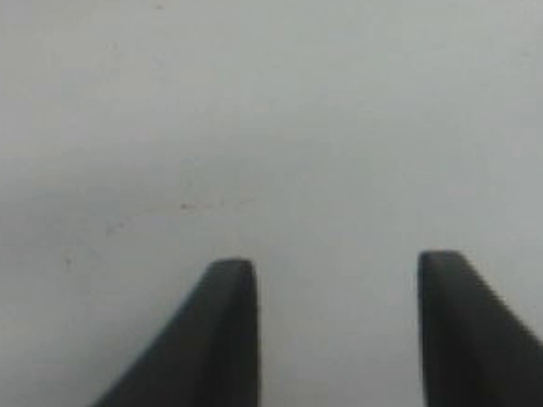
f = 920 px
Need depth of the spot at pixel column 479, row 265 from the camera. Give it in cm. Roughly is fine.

The spot at pixel column 479, row 265 sits about 31cm away.

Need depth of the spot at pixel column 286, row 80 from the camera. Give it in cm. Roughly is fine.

The spot at pixel column 286, row 80 sits about 27cm away.

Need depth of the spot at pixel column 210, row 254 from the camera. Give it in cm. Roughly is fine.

The spot at pixel column 210, row 254 sits about 27cm away.

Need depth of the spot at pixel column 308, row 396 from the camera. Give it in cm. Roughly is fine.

The spot at pixel column 308, row 396 sits about 30cm away.

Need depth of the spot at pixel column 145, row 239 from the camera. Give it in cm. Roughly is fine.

The spot at pixel column 145, row 239 sits about 26cm away.

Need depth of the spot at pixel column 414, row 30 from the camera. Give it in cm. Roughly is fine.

The spot at pixel column 414, row 30 sits about 28cm away.

